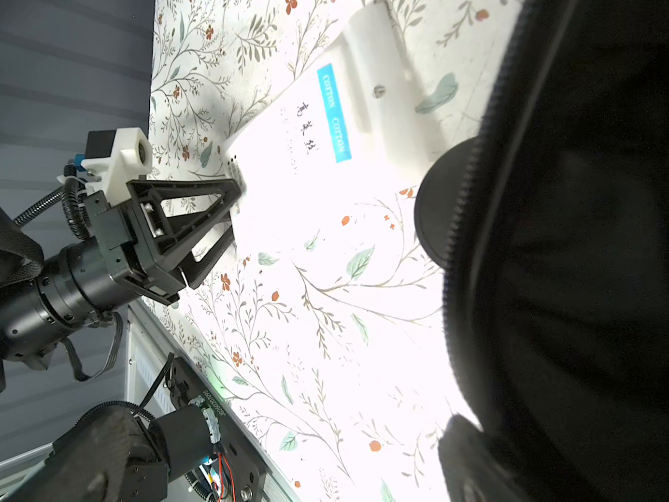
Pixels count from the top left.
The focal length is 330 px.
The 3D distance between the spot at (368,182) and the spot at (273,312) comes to 14.4 cm.
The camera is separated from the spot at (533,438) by 9.0 cm.
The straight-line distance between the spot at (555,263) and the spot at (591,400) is 3.4 cm.
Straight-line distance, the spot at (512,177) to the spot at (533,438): 6.1 cm.
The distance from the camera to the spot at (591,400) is 9.6 cm.
